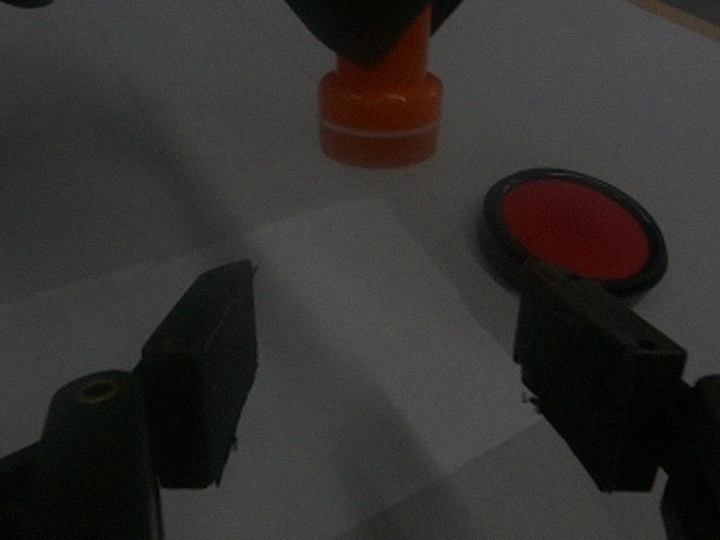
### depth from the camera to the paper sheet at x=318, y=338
6.2 in.

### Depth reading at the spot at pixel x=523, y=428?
5.7 in.

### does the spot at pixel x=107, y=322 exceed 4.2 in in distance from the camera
Yes.

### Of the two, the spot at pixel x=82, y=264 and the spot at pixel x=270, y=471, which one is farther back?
The spot at pixel x=82, y=264.

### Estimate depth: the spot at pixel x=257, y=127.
9.1 in.

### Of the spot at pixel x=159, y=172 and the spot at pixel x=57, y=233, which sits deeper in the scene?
The spot at pixel x=159, y=172.

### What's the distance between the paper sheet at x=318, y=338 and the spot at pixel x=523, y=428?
2.6 in.

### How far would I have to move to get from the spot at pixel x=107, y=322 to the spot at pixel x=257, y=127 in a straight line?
4.7 in.

